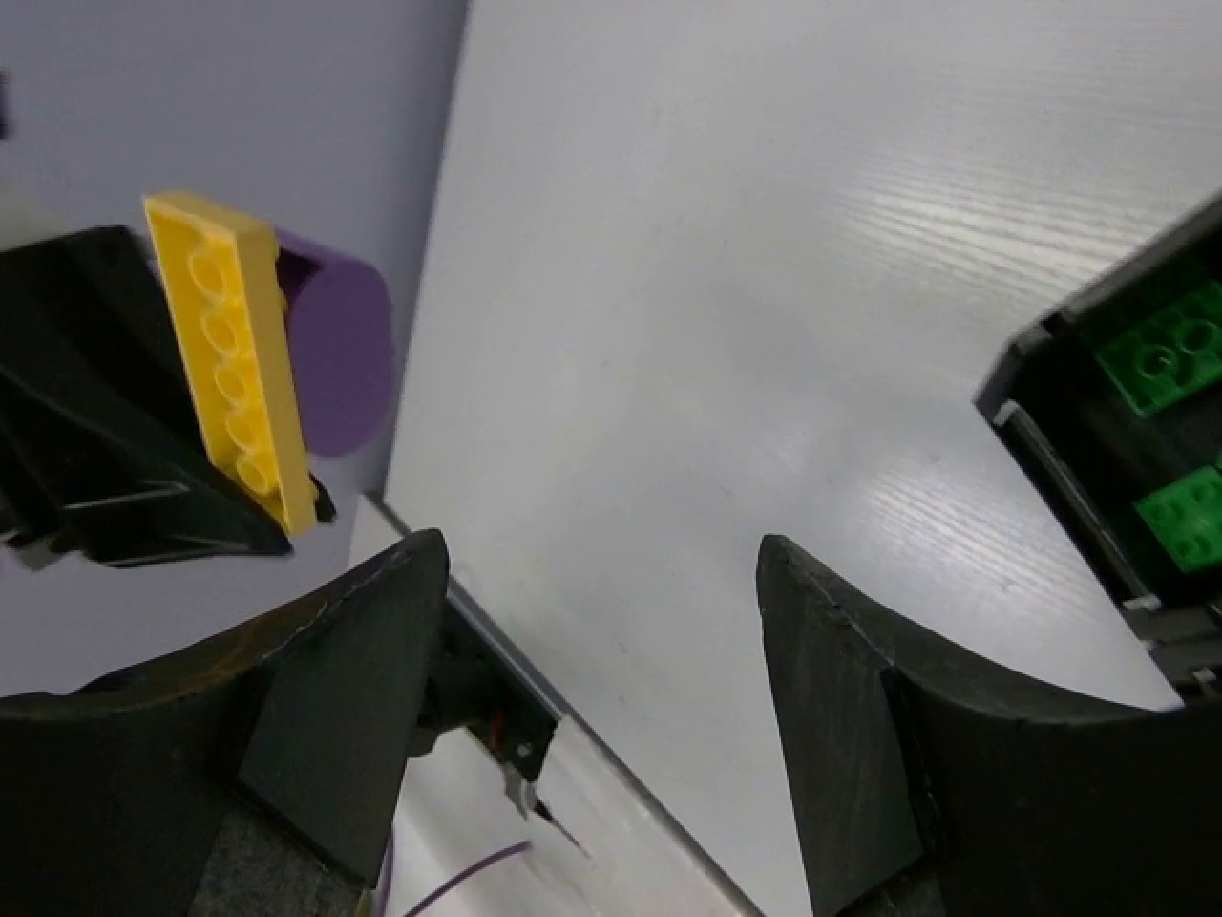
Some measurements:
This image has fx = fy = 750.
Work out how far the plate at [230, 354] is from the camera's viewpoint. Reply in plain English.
The plate at [230, 354] appears at a camera distance of 18.7 cm.
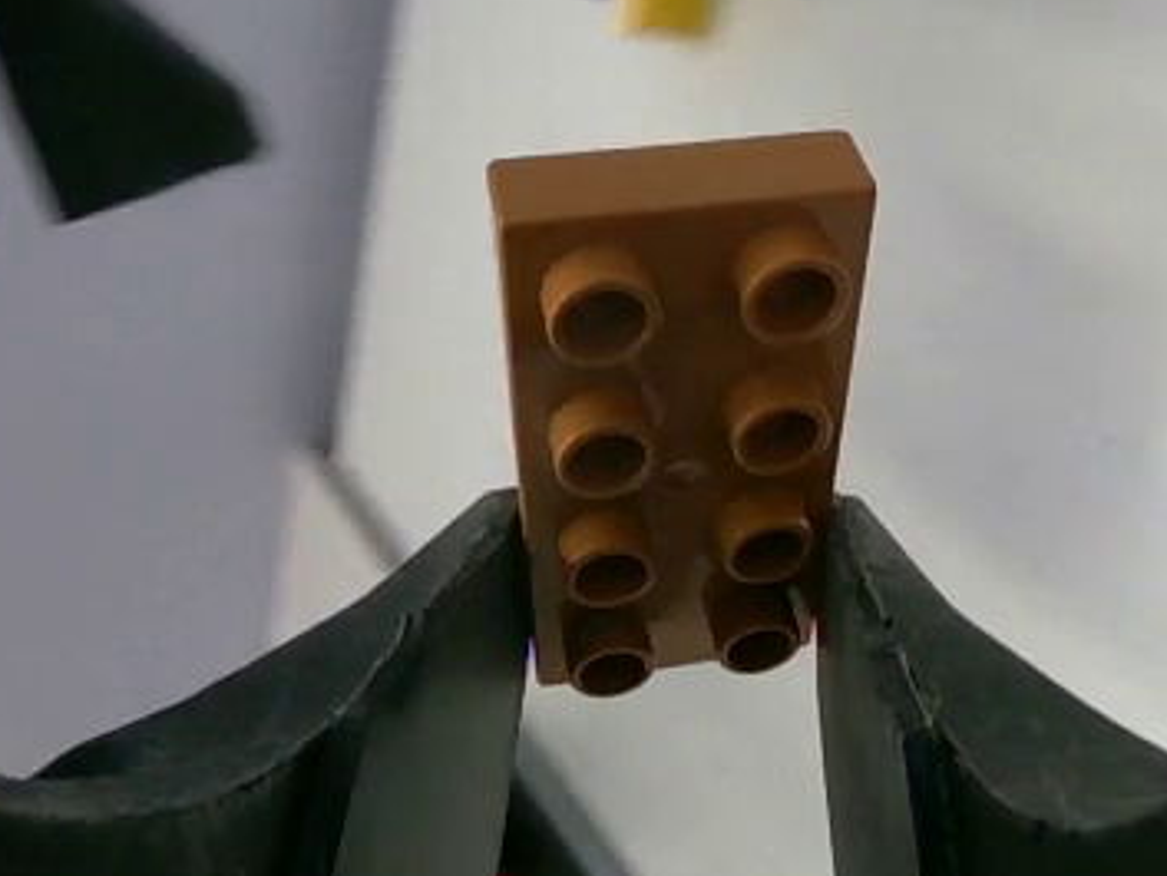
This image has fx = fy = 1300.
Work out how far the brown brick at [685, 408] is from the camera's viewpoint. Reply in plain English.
The brown brick at [685, 408] appears at a camera distance of 11.8 cm.
